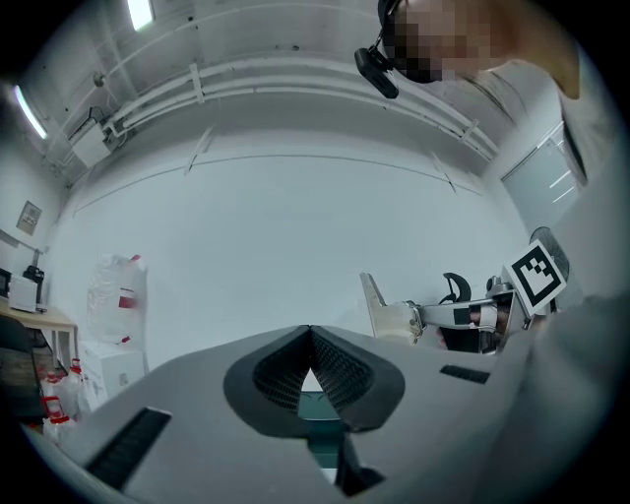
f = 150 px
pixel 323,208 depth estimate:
0.880 m
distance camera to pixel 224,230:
0.764 m
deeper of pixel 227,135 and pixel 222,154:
Pixel 227,135
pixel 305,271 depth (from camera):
0.737 m
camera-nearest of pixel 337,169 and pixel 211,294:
Pixel 211,294
